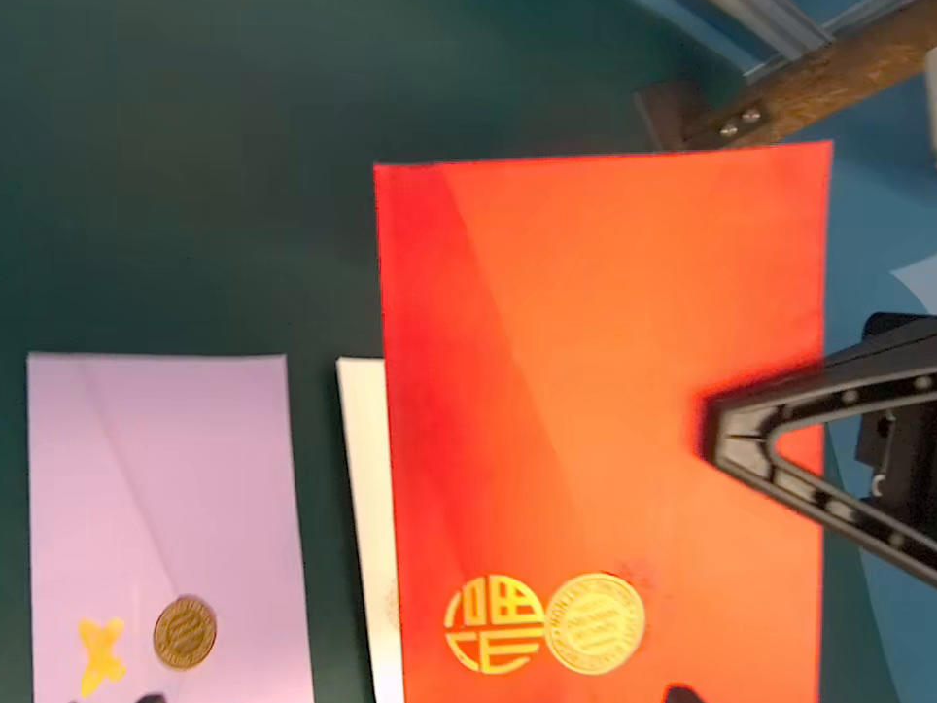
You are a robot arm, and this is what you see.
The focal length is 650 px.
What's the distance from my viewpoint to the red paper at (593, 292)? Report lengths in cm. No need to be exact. About 15 centimetres.
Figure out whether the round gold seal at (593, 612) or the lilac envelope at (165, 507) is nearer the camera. Pretty sure it's the round gold seal.
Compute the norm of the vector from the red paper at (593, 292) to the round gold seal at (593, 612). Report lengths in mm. Roughly 70 millimetres in a straight line.
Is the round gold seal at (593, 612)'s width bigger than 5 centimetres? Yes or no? no
